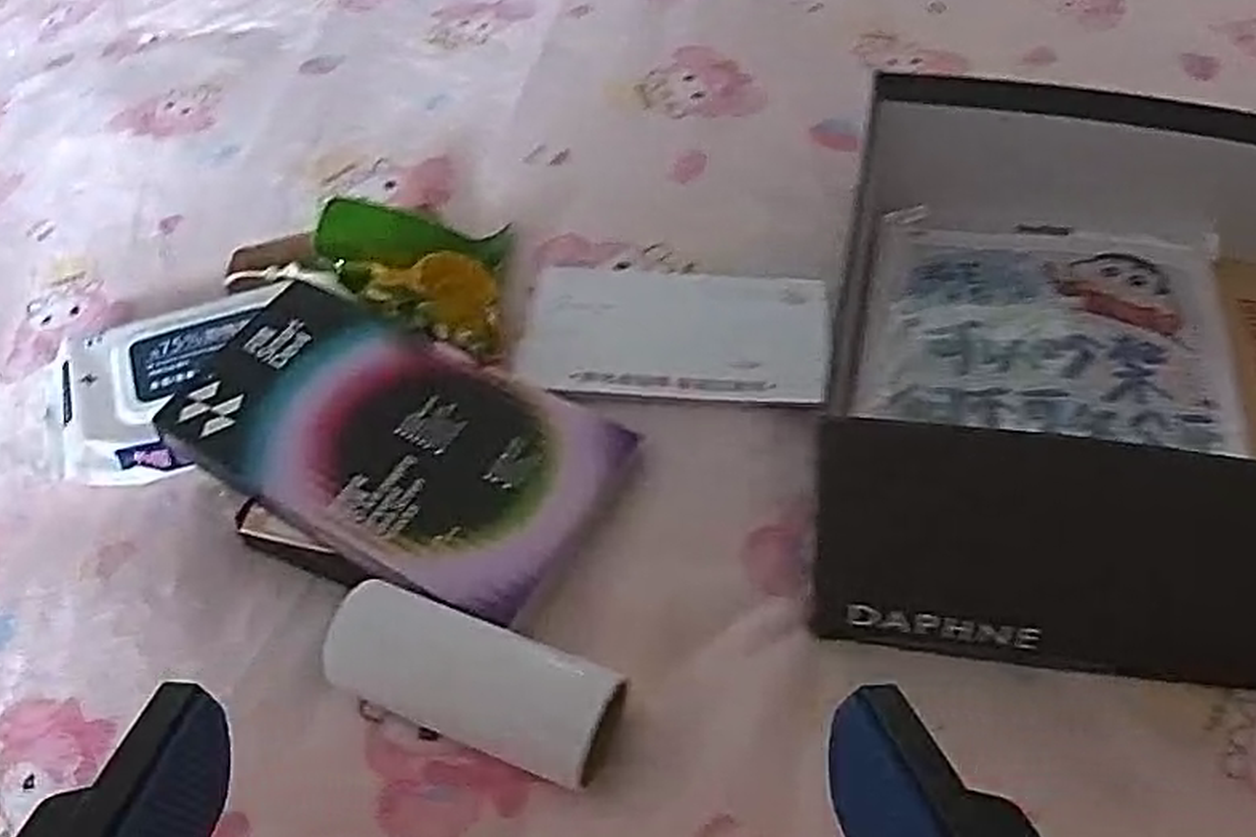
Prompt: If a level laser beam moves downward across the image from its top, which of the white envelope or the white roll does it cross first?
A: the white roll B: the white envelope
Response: B

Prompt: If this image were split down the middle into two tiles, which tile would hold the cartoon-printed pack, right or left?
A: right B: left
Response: A

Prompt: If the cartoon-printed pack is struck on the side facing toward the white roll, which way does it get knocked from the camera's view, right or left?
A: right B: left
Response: A

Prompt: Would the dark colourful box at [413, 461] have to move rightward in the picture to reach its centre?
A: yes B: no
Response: A

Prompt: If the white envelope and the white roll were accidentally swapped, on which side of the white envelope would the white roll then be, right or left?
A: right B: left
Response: A

